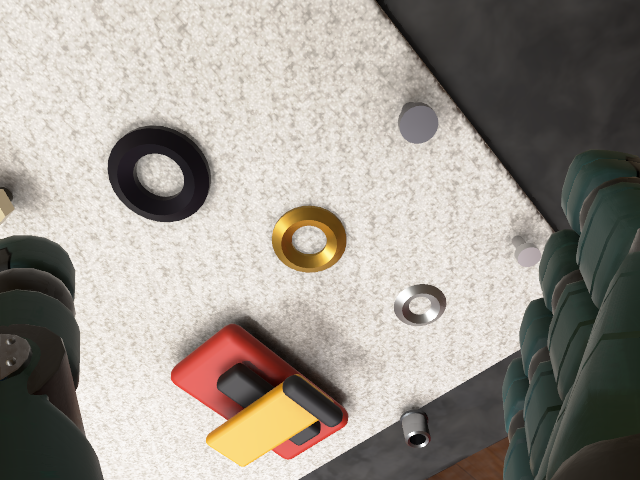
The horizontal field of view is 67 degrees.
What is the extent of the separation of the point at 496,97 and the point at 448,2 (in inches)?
3.32

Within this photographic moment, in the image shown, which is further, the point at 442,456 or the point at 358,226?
the point at 442,456

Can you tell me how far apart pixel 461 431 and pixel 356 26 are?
1.567 feet

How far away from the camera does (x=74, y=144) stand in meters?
0.397

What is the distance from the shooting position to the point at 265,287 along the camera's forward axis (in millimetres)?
467

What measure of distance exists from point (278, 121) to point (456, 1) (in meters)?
0.160

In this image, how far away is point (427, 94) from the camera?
37.7cm

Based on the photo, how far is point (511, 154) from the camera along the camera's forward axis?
1.362 feet

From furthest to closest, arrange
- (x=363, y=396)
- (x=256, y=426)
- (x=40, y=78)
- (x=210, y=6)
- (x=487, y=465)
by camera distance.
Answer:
(x=487, y=465), (x=363, y=396), (x=256, y=426), (x=40, y=78), (x=210, y=6)

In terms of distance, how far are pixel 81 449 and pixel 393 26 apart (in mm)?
342

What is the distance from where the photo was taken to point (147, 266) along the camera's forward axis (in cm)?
45.6

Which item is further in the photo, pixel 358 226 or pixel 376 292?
pixel 376 292

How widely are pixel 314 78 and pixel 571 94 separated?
0.684 feet

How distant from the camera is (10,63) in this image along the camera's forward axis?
0.366 m

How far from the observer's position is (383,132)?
1.285 feet

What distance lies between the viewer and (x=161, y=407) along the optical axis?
0.549m

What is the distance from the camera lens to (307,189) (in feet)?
1.367

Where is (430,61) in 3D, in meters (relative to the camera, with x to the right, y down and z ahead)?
(0.087, -0.140, 0.378)

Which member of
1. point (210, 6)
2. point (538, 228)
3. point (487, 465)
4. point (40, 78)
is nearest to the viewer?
point (210, 6)

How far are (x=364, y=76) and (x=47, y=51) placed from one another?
0.239 metres

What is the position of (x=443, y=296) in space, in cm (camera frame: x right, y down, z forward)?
(12.0, 5.5, 47.1)

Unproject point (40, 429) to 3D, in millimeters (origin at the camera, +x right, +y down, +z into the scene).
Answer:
(-54, 36, 93)
